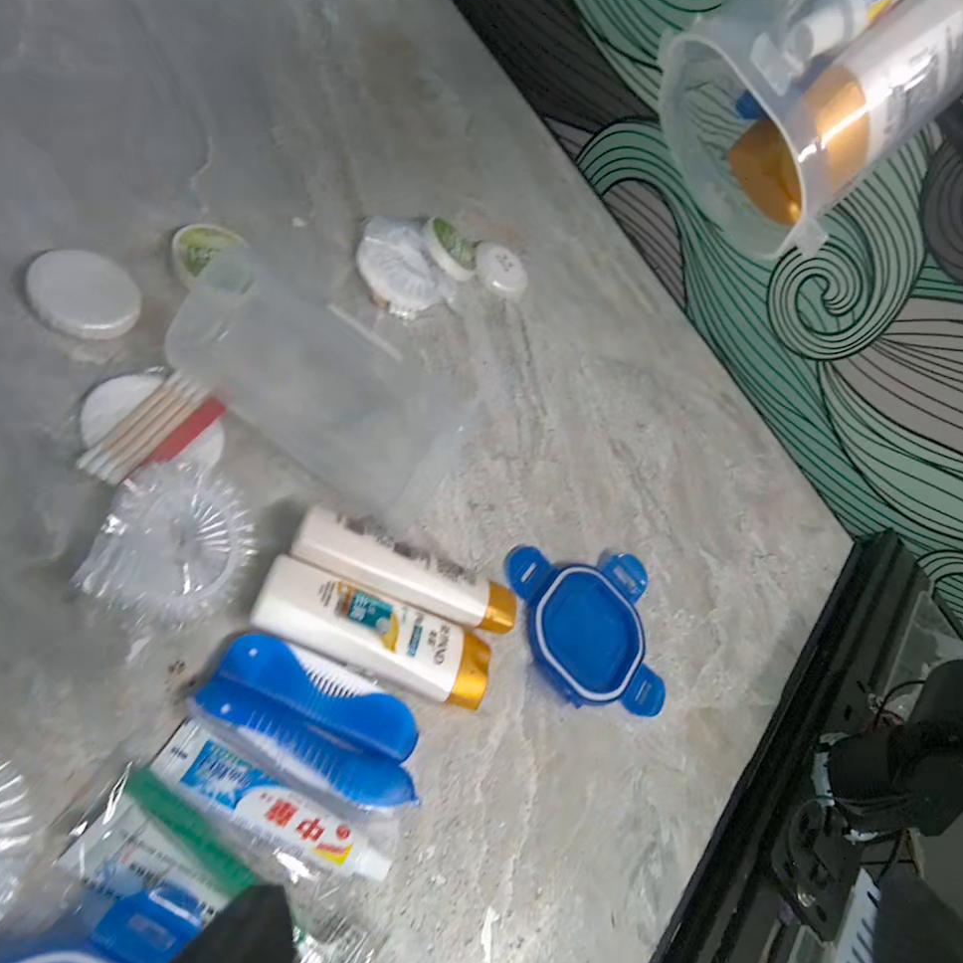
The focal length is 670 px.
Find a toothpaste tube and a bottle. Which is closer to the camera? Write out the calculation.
Toothpaste tube: pixel (199, 765), depth ~ 28.5 cm
Bottle: pixel (411, 649), depth ~ 33.5 cm
Depths: 28.5 < 33.5
Closer: toothpaste tube
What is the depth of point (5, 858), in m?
0.24
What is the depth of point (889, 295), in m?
0.63
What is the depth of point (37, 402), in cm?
30.6
